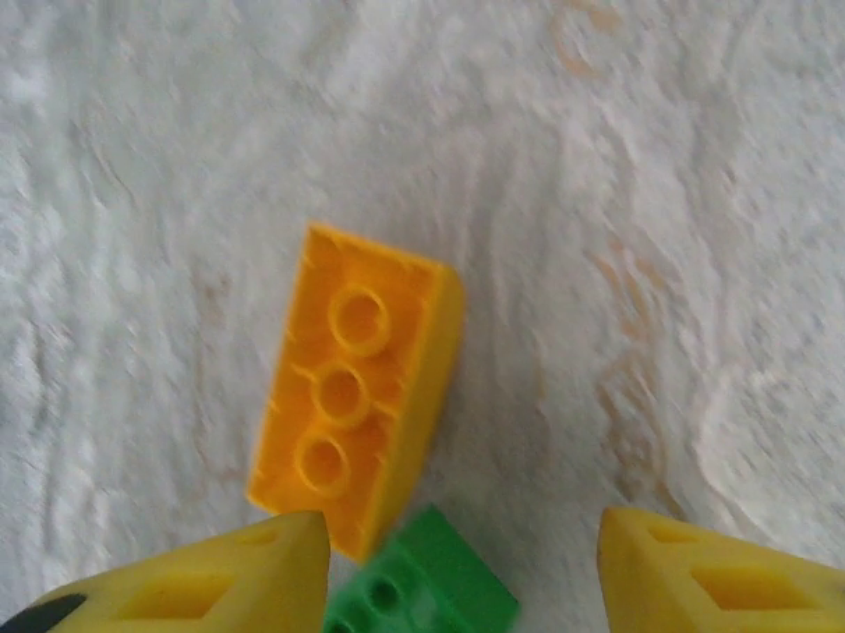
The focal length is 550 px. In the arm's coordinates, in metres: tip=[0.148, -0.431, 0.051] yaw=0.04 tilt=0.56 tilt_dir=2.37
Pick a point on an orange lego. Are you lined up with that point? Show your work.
Orange lego: pixel (372, 331)
Where the gripper would land: (517, 485)
Gap right in the picture ≈ -0.024 m
Gap up in the picture ≈ 0.035 m
Picture right, in the arm's axes = (cos(yaw), sin(yaw)) = (cos(0.04), sin(0.04)) = (0.999, 0.040)
Picture up, in the arm's axes = (-sin(yaw), cos(yaw)) = (-0.040, 0.999)
Move = gap right × picture right + gap up × picture up = -0.024 × (0.999, 0.040) + 0.035 × (-0.040, 0.999) = (-0.025, 0.034) m
New position = tip + move = (0.148, -0.431) + (-0.025, 0.034) = (0.123, -0.397) m
Distance to move = √((-0.025)² + 0.034²) = 0.042 m
Lined up (within 0.02 m)? 0.042 ≥ 0.02, so no
